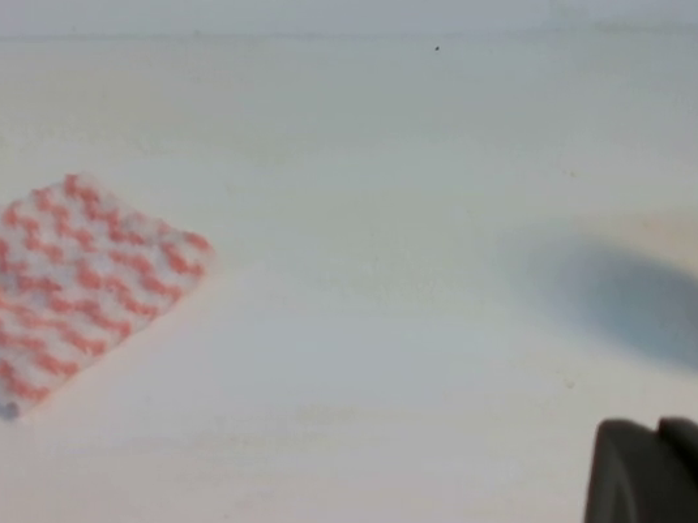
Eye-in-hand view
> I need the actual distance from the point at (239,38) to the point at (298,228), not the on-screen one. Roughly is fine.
0.22 m.
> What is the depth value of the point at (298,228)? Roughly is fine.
0.40 m.
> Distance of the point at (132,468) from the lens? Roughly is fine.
0.28 m.
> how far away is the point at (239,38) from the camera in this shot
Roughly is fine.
0.55 m.
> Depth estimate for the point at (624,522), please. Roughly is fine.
0.10 m.
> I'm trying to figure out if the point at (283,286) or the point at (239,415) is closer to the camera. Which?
The point at (239,415).
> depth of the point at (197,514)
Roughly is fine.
0.27 m.
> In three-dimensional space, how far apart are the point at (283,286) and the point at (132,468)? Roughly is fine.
0.11 m.
